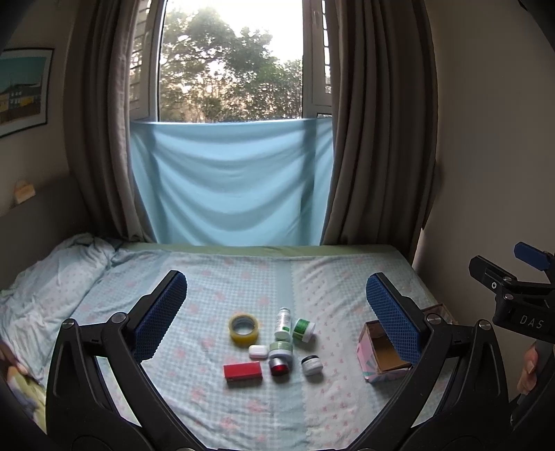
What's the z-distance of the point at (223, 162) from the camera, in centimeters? 104.2 centimeters.
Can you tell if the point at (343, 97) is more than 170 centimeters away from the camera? No.
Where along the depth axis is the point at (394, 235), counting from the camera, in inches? 41.2 inches.
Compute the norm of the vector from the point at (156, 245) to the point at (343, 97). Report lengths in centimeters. 120.2 centimeters.
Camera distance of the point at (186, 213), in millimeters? 1109 millimeters.
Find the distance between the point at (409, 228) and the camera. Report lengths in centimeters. 98.6 centimeters.
